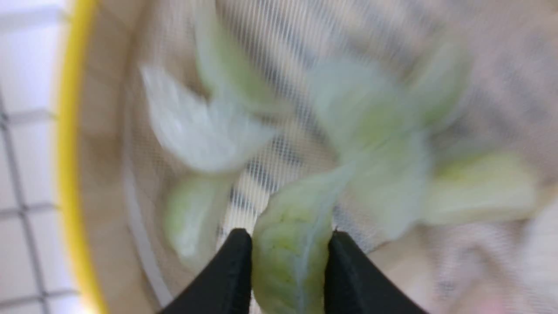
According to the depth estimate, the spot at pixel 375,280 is 0.086 m from the camera.
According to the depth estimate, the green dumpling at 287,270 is 0.097 m from the camera.
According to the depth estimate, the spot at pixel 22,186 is 0.180 m from the camera.
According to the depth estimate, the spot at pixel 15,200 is 0.180 m from the camera.
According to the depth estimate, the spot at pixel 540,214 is 0.150 m from the camera.
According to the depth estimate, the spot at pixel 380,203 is 0.144 m from the camera.
